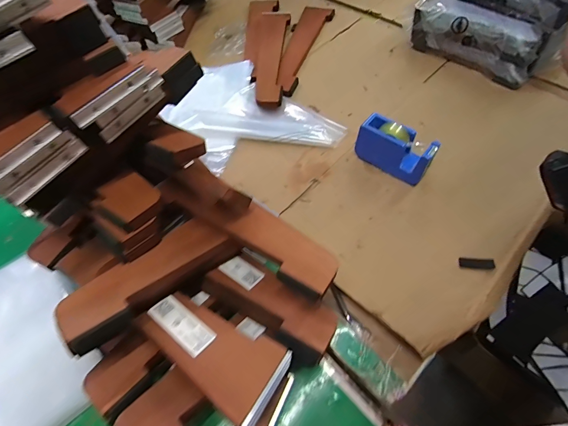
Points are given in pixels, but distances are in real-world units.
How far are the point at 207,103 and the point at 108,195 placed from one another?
1.412 feet

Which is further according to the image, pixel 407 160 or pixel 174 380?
pixel 407 160

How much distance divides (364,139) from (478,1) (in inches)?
16.98

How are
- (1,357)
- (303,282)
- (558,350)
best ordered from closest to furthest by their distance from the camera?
(303,282)
(1,357)
(558,350)

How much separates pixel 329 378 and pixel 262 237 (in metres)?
0.22

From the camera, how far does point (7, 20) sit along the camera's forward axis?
0.824 ft

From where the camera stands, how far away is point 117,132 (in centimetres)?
32.4

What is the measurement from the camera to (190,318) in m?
0.35

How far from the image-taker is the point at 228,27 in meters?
0.86

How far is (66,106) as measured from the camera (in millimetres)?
287

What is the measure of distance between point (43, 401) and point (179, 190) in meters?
0.35

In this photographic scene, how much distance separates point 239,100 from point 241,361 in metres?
0.57

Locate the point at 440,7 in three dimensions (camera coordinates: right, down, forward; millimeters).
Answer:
(331, -435, 672)

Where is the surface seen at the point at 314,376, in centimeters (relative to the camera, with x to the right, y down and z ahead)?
(4.2, 22.2, 43.1)

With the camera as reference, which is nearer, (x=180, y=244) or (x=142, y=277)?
(x=142, y=277)

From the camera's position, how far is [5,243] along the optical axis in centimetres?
58.5

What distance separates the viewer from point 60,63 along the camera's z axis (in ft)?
1.06

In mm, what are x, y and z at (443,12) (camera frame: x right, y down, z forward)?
(324, -407, 644)

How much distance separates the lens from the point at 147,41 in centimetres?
80.0

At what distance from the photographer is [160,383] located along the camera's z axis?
13.16 inches

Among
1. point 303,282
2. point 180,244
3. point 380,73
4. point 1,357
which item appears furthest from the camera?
point 380,73

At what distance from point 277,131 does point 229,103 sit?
15.4 centimetres

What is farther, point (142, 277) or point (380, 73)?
point (380, 73)
